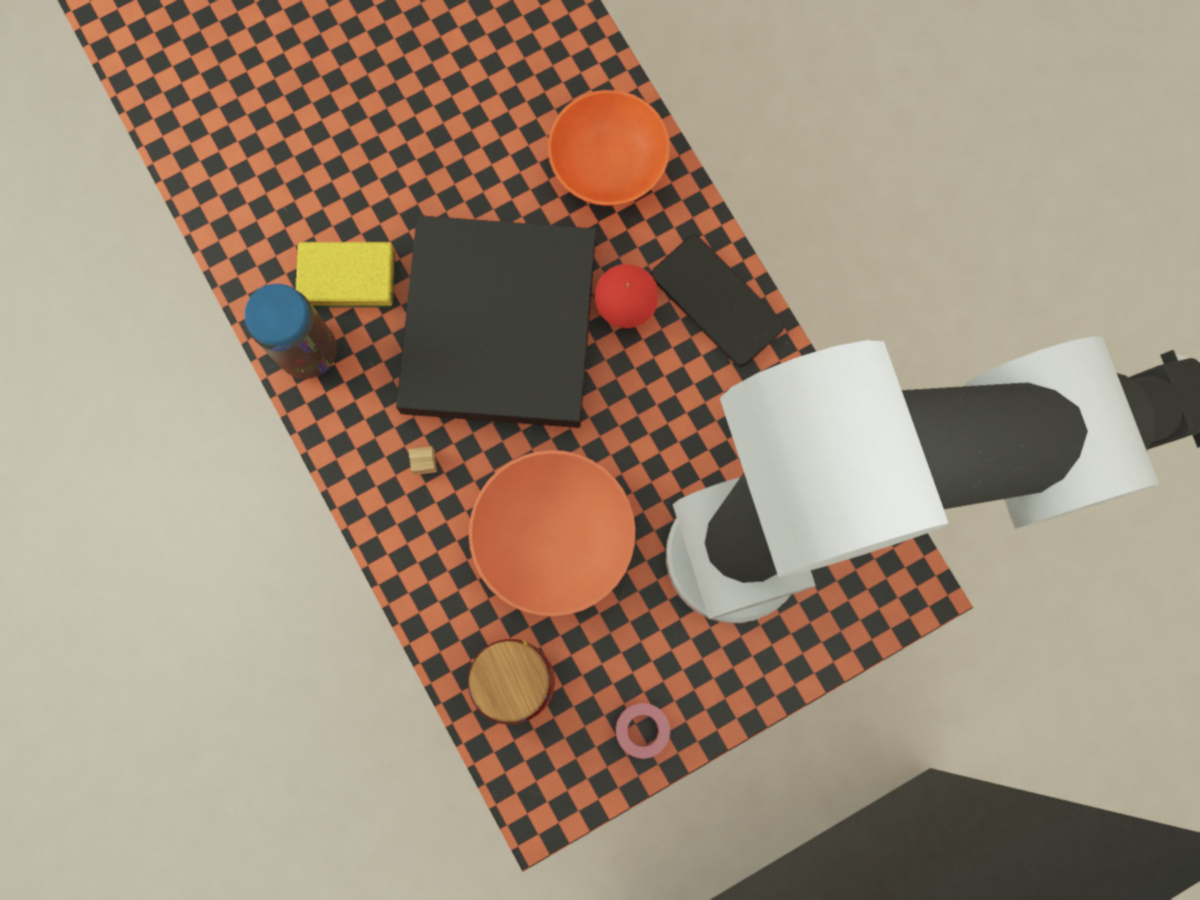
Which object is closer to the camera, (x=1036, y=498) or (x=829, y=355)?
(x=829, y=355)

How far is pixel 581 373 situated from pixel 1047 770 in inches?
45.24

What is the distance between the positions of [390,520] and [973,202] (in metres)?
1.29

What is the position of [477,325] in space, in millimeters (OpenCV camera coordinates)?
(-130, -132, 1388)

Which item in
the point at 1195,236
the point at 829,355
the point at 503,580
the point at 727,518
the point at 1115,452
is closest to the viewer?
the point at 829,355

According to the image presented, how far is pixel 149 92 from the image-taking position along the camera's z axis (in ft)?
4.83

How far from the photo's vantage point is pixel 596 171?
145.4 cm

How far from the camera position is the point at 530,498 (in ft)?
4.55

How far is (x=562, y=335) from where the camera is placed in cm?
138.6

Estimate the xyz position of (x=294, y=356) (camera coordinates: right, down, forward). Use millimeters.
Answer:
(-307, -94, 1319)

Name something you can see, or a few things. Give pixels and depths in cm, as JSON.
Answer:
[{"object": "phone", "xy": [717, 300], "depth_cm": 142.3}, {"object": "cube", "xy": [422, 460], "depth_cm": 137.5}]

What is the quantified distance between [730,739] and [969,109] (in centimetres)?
136.1

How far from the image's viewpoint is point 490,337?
54.55 inches

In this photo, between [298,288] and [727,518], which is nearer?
[727,518]

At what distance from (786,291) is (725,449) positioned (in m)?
0.85

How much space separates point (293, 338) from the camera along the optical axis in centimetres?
127.8

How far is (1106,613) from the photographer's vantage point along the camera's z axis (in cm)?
210.1

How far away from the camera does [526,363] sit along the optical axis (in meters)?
1.38
